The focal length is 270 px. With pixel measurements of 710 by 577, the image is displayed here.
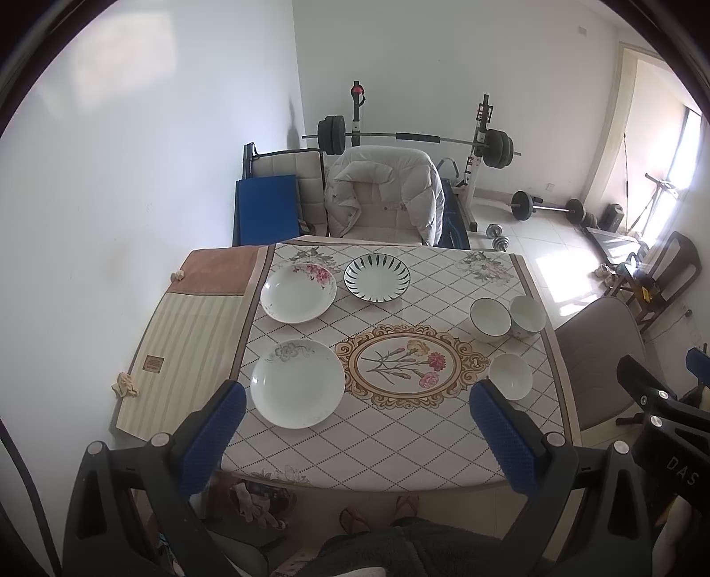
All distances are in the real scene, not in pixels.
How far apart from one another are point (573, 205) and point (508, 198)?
2.677 feet

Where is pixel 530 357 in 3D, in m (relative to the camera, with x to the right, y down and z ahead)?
(0.453, 0.144, 0.591)

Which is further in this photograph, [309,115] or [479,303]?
[309,115]

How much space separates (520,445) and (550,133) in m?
2.930

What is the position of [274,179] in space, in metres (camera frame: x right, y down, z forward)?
(-0.405, -0.608, 1.208)

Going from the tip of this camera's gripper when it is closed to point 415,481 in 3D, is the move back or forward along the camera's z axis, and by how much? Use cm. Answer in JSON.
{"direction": "forward", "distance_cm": 31.0}

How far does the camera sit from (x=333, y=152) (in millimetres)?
1805

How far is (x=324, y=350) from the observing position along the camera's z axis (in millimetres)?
609

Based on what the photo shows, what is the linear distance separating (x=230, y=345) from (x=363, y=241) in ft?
1.713

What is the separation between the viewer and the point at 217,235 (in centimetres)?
106.5

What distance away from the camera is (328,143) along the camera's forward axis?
1.742 m

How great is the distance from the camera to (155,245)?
2.267ft

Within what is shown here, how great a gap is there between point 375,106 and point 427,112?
449 mm

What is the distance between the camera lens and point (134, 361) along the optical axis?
59.9 centimetres

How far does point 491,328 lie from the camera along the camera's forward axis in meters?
0.626

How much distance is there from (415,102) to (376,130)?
1.439 ft

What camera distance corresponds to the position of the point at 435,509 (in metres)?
0.900

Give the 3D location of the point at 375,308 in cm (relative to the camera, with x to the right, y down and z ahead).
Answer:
(5.0, 1.5, 70.8)

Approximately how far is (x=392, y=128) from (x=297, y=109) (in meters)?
0.825

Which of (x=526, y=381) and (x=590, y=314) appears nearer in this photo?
(x=526, y=381)

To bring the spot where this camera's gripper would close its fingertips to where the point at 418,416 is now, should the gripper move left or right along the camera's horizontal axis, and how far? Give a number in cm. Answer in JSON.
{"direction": "right", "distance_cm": 13.0}

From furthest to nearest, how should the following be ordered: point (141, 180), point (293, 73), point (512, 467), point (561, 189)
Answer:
point (561, 189)
point (293, 73)
point (141, 180)
point (512, 467)

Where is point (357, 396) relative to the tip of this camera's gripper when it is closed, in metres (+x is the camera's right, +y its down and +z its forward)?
(0.002, 0.167, 0.432)

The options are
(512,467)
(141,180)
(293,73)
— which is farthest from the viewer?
(293,73)

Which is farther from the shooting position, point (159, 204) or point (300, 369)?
point (159, 204)

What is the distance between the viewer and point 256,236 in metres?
1.224

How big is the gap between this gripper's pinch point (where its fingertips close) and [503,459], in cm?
8.0
